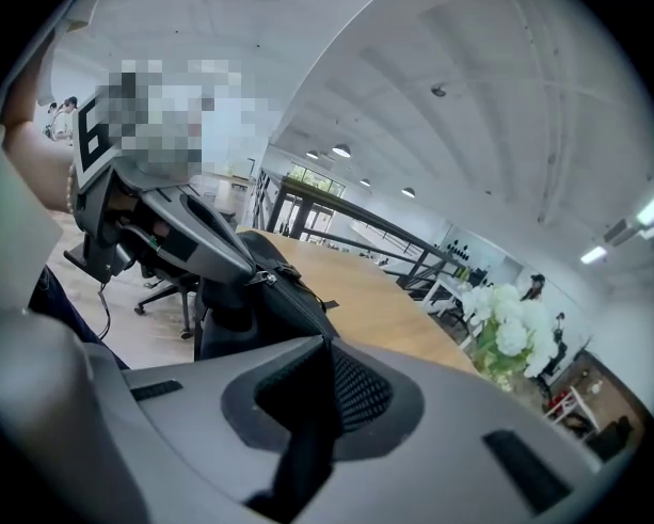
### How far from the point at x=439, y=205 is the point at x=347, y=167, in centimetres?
389

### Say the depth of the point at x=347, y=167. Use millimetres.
5830

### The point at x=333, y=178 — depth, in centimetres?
618

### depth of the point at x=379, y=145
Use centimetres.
421

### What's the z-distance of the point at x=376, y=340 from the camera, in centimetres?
38

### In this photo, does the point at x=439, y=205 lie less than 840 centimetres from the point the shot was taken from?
Yes

